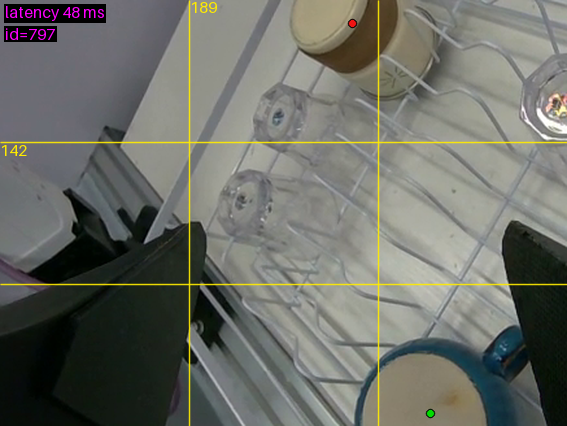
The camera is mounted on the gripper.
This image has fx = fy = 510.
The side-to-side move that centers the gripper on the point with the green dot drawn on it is 36 millimeters right.
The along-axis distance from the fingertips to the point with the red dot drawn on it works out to 185 millimeters.
